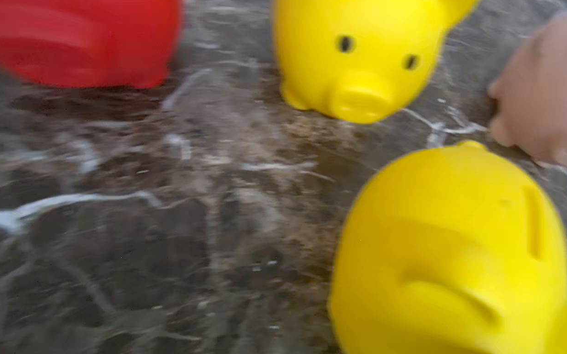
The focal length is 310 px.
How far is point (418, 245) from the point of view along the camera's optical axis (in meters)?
0.097

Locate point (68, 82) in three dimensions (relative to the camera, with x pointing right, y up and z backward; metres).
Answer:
(-0.089, 0.036, -0.155)

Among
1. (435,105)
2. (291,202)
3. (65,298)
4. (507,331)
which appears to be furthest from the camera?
(435,105)

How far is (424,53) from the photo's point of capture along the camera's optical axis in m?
0.160

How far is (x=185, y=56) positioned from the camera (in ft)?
0.741

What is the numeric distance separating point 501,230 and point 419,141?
156 millimetres

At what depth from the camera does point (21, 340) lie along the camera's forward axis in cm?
14.6

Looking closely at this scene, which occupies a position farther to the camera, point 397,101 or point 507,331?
point 397,101

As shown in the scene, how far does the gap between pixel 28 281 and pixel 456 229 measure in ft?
0.599

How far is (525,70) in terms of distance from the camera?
0.223 metres

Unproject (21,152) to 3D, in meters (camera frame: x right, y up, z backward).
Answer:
(-0.126, 0.009, -0.180)

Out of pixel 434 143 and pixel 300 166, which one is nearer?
pixel 300 166

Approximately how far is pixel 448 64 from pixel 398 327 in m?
0.271

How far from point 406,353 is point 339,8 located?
0.142 metres

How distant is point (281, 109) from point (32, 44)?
12.5 centimetres

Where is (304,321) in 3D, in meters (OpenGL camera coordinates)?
(0.012, -0.075, -0.166)

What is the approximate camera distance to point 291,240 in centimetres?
18.4

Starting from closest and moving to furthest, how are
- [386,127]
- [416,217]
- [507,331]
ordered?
[507,331] → [416,217] → [386,127]

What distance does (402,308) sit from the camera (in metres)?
0.094

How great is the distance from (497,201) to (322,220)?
10.9 centimetres

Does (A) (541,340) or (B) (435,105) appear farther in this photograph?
(B) (435,105)

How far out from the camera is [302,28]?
0.531 ft

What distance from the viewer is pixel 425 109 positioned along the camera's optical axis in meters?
0.254
